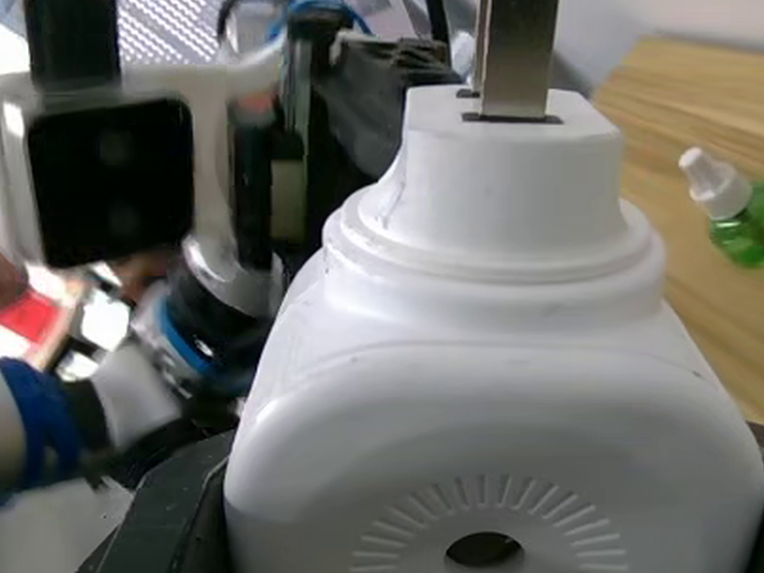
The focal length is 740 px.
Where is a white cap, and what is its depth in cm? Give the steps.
Position in the image: (721, 188)
Edge pixels: (684, 153), (741, 211)
Size in pixels = sqrt((741 - 684)**2 + (211 - 153)**2) = 81 px
True size ~ 4.6 cm
Depth = focal length * true size / size in pixels = 740 * 4.6 / 81 = 42.0 cm
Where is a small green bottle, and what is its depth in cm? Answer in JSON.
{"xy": [755, 225], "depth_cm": 41.2}
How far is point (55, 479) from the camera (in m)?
0.347
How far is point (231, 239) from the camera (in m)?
0.201
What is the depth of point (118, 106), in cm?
17.5
